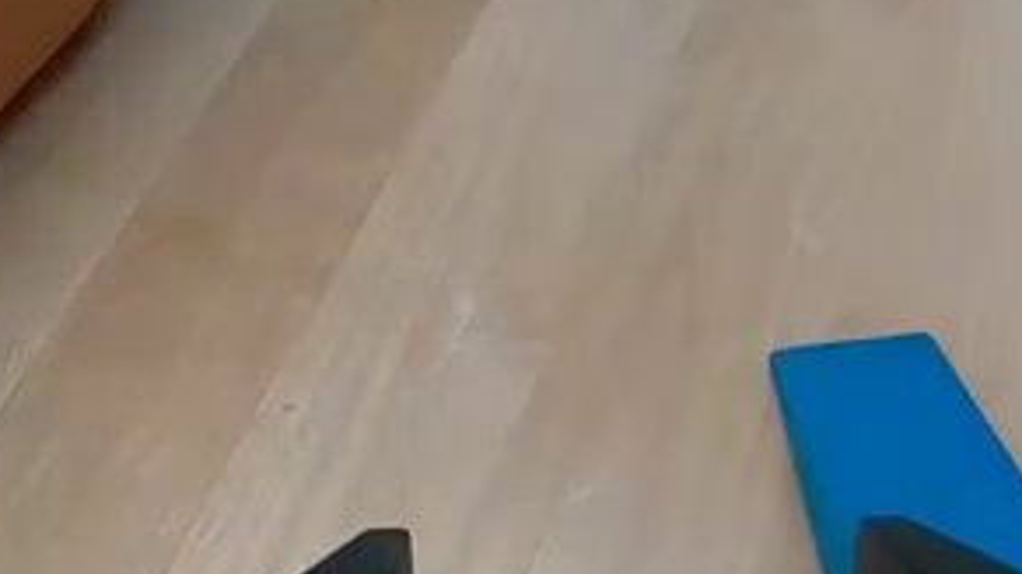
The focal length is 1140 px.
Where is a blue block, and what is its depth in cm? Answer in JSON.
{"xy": [894, 439], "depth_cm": 18.4}
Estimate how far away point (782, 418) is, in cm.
19.7
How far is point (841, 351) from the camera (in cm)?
19.6
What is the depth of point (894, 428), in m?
0.184
